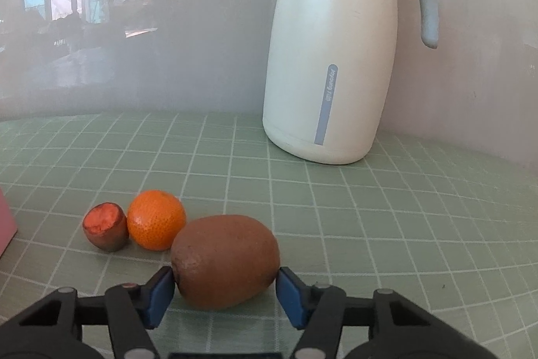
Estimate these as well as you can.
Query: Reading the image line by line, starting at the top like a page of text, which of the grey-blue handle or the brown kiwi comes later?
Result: the brown kiwi
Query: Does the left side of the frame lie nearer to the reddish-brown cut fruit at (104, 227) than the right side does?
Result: yes
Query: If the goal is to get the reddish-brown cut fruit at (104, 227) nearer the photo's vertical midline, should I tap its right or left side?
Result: left
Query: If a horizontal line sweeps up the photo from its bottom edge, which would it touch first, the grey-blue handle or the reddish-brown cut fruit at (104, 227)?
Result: the reddish-brown cut fruit
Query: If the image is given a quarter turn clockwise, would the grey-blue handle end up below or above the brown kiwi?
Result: below
